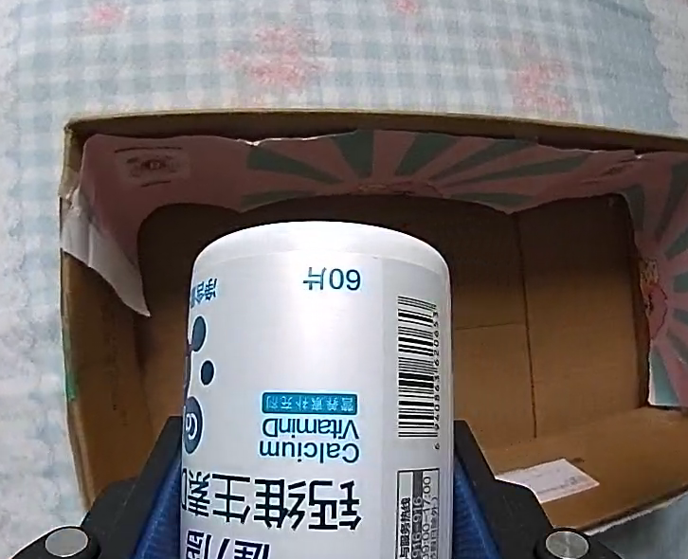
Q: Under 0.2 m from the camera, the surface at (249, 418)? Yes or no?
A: Yes.
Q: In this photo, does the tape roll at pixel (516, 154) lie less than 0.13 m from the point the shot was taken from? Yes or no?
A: This photo doesn't show any tape roll.
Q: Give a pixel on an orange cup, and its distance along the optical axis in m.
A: I don't see the orange cup anywhere in the frame.
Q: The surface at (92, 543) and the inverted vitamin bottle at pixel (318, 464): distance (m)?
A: Approx. 0.035 m.
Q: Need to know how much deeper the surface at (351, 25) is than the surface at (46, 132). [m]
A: Approx. 0.043 m.
